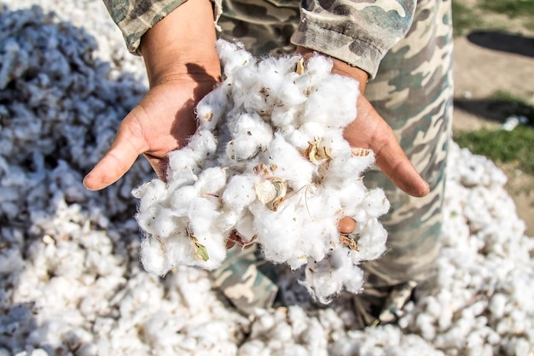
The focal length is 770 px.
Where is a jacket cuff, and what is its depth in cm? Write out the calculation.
Position in the image: (339, 45)
Edges: (298, 29), (380, 61)
Size in pixels = √((380 - 298)² + (61 - 29)²) = 88 px
Real size ≈ 8.3 cm
Distance from the camera = focal length × real size / size in pixels = 770 × 8.3 / 88 = 72.6 cm
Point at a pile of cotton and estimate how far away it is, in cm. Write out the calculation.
Position in the image: (269, 176)
Edges: (144, 260), (354, 117)
Size in pixels = √((354 - 144)² + (260 - 117)²) = 254 px
Real size ≈ 22.5 cm
Distance from the camera = focal length × real size / size in pixels = 770 × 22.5 / 254 = 68.2 cm
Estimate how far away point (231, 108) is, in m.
0.73
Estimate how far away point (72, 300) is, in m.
0.95
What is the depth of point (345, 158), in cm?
67.1
